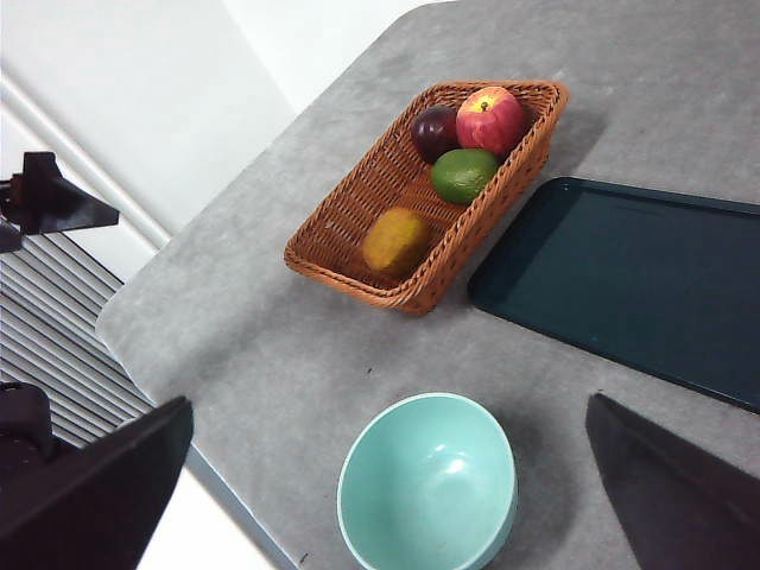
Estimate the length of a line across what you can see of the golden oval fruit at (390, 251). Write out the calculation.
Physical size ~ 7.2 cm
Edge pixels: (375, 273), (418, 211)
Size in pixels = sqrt((418 - 375)**2 + (273 - 211)**2) = 75 px
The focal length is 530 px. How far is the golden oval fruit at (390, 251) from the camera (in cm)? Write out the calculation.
Distance = focal length * physical size / size in pixels = 530 * 7.2 / 75 = 50.9 cm
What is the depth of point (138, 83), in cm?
132.5
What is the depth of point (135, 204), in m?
1.41
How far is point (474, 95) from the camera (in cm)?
55.0
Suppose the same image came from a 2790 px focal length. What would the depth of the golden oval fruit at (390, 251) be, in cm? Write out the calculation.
Distance = focal length * physical size / size in pixels = 2790 * 7.2 / 75 = 267.8 cm
